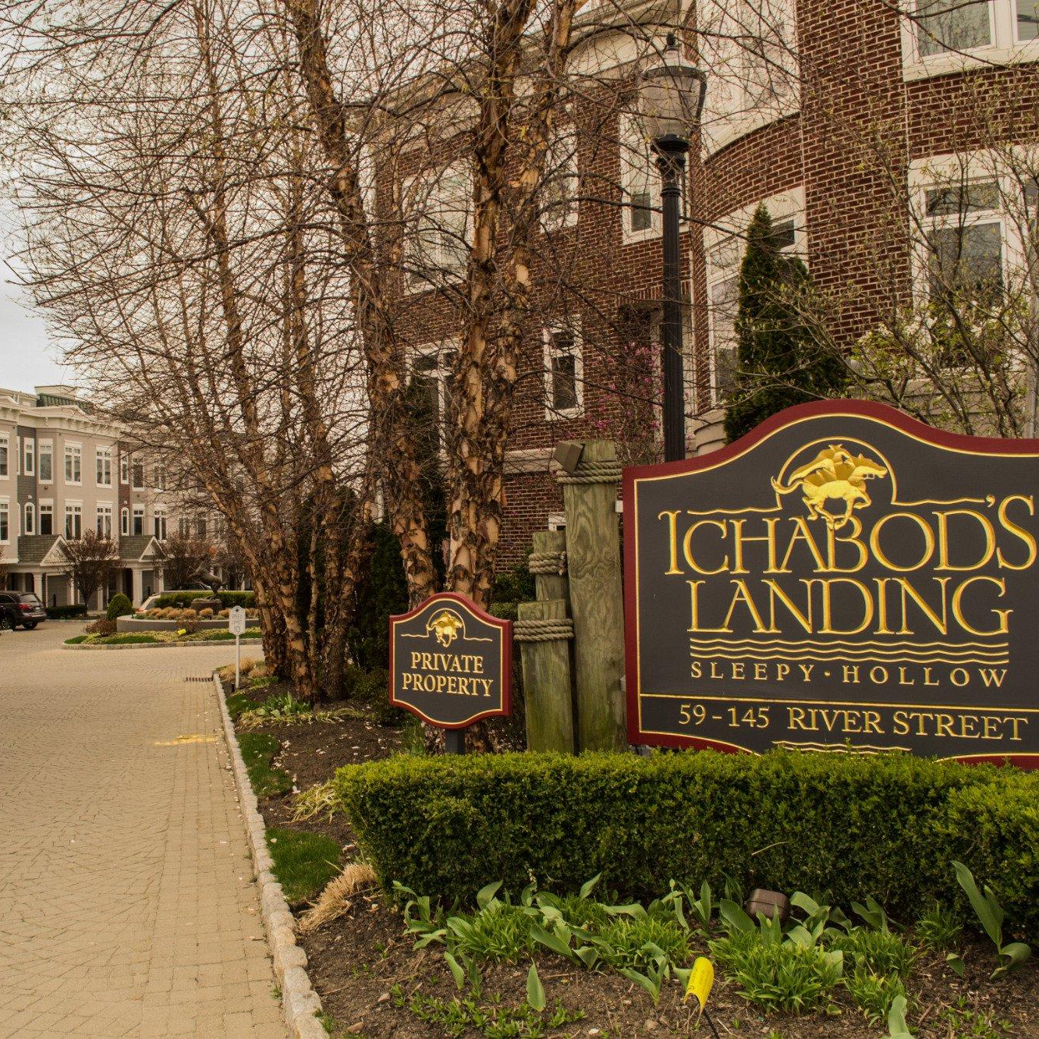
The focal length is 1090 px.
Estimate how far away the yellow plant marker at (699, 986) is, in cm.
224.2
